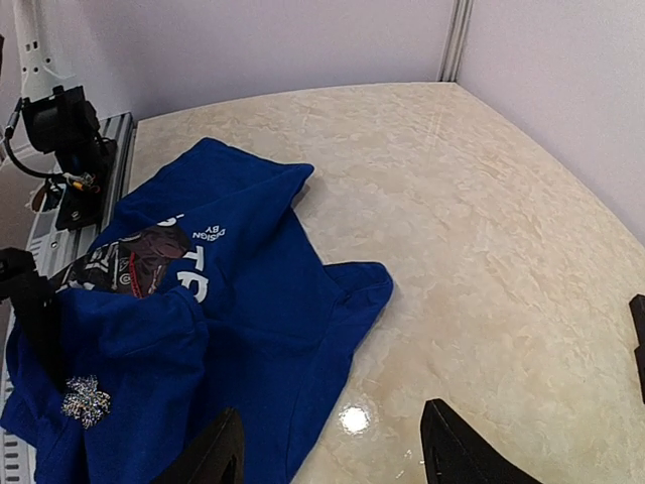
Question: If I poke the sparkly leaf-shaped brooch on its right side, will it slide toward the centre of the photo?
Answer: no

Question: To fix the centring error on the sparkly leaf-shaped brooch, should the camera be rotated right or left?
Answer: left

